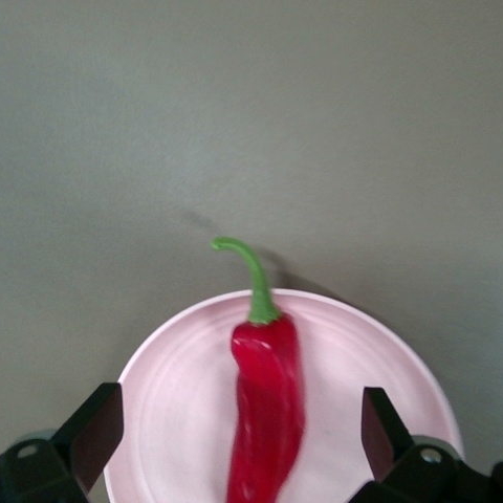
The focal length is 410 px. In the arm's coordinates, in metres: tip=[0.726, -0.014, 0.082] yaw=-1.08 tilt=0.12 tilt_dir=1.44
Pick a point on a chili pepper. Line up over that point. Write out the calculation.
Chili pepper: at (263, 343)
Spot straight below the gripper: (257, 374)
Gap right in the image ≈ 0.004 m
Gap up in the image ≈ 0.016 m
Image right, in the arm's axes = (cos(yaw), sin(yaw)) = (cos(-1.08), sin(-1.08)) = (0.471, -0.882)
Image up, in the arm's axes = (-sin(yaw), cos(yaw)) = (0.882, 0.471)
Move = gap right · image right + gap up · image up = 0.004 · (0.471, -0.882) + 0.016 · (0.882, 0.471) = (0.016, 0.004) m
Goal = tip + move = (0.726, -0.014) + (0.016, 0.004) = (0.742, -0.010) m
Distance to move = √(0.016² + 0.004²) = 0.016 m
Already lined up (within 0.02 m)? 0.016 < 0.02, so yes
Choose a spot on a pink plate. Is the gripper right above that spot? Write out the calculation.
Pink plate: at (171, 458)
Spot straight below the gripper: (257, 374)
Gap right in the image ≈ -0.059 m
Gap up in the image ≈ -0.064 m
Image right, in the arm's axes = (cos(yaw), sin(yaw)) = (cos(-1.08), sin(-1.08)) = (0.471, -0.882)
Image up, in the arm's axes = (-sin(yaw), cos(yaw)) = (0.882, 0.471)
Move = gap right · image right + gap up · image up = -0.059 · (0.471, -0.882) + (-0.064) · (0.882, 0.471) = (-0.084, 0.022) m
Goal = tip + move = (0.726, -0.014) + (-0.084, 0.022) = (0.642, 0.008) m
Distance to move = √((-0.084)² + 0.022²) = 0.087 m
Lined up (within 0.02 m)? 0.087 ≥ 0.02, so no
